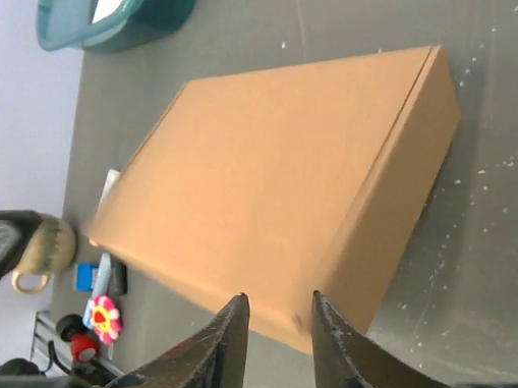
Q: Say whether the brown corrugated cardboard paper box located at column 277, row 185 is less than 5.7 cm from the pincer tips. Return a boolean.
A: false
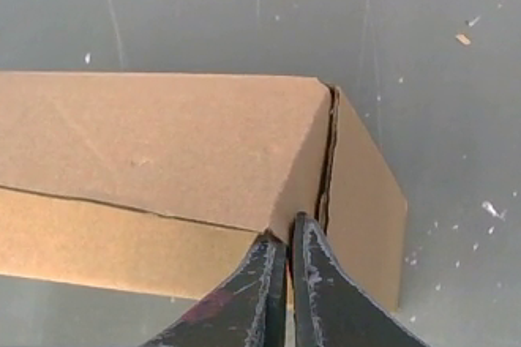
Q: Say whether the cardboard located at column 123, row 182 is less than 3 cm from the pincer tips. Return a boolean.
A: false
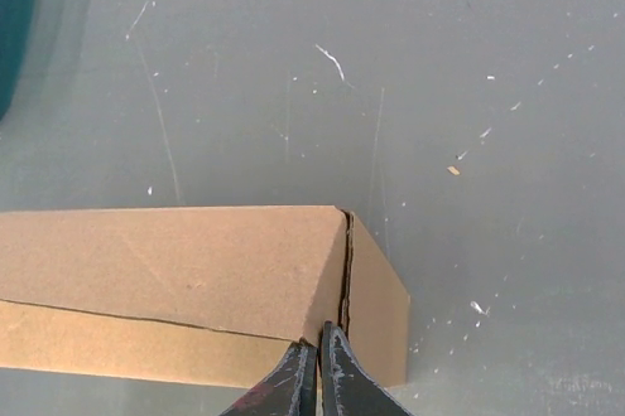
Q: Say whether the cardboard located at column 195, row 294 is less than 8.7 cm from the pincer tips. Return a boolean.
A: true
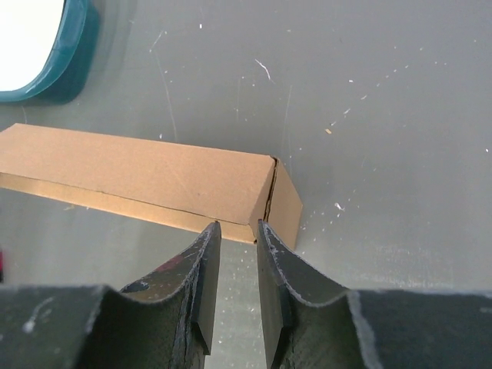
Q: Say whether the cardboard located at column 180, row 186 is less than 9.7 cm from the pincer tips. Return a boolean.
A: true
